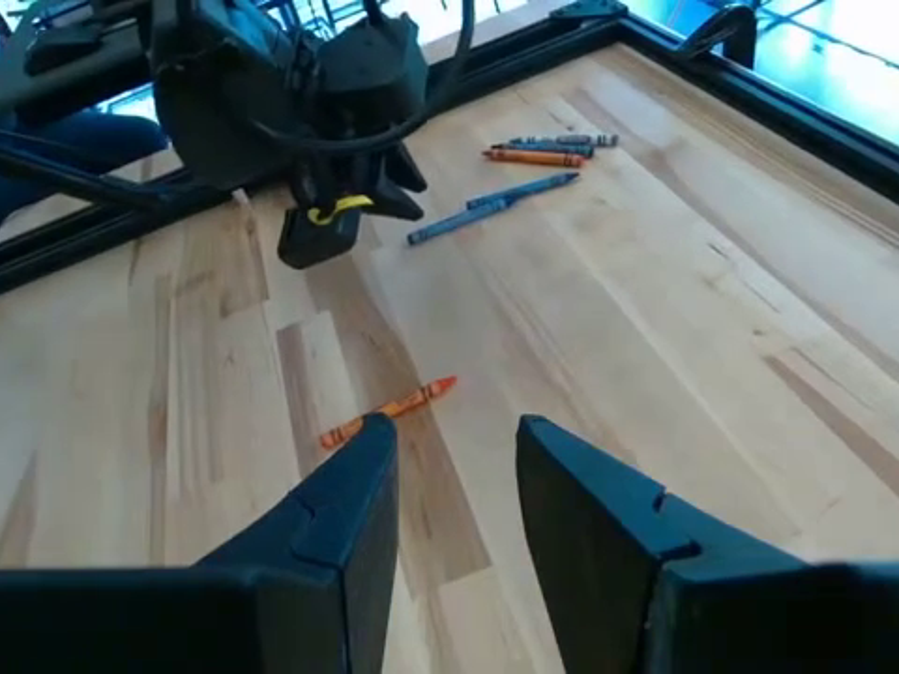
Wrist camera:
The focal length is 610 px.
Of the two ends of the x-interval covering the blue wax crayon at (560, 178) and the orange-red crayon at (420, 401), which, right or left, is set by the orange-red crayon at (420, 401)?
Left
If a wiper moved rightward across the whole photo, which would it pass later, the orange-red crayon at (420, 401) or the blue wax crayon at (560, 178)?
The blue wax crayon
